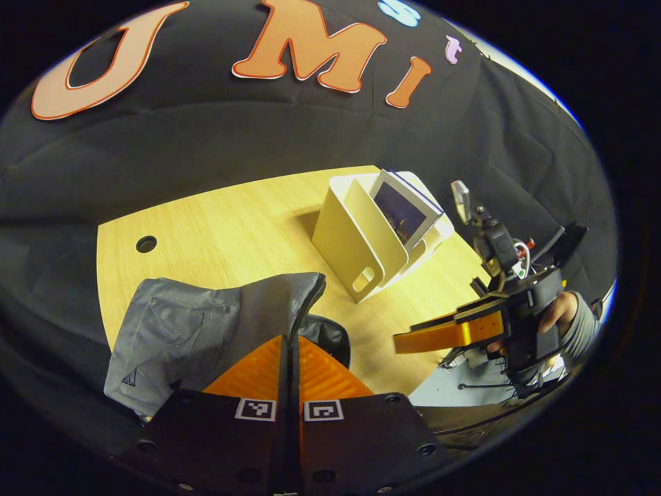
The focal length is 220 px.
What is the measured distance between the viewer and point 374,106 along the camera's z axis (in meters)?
0.600

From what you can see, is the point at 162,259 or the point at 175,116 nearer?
the point at 175,116

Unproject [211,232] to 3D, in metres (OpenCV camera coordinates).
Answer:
(-0.299, -0.047, 0.496)

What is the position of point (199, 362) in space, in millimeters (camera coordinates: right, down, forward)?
(-211, 225, 276)

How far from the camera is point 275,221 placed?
59.0cm

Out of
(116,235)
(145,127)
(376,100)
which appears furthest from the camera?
(376,100)

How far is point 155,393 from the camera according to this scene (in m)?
0.195

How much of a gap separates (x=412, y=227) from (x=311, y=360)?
1.459ft

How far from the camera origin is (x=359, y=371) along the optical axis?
1.284ft

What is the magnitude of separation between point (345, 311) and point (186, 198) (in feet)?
1.878

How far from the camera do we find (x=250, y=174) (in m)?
0.622

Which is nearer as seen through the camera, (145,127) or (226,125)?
(145,127)

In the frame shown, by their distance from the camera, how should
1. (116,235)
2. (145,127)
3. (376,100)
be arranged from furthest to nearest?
(376,100)
(116,235)
(145,127)

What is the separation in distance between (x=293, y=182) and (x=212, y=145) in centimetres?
34.1

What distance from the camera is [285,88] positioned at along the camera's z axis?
39.6 centimetres

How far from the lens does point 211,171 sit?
51.5cm

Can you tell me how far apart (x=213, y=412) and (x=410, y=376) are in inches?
20.32

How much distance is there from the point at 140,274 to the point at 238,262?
24.2 centimetres

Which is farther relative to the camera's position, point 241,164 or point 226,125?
point 241,164

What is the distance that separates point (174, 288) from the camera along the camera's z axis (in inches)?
13.59

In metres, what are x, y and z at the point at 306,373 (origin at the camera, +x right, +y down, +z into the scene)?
(-0.008, 0.068, 0.089)

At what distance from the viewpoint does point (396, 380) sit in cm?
40.0

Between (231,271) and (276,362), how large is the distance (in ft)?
1.313
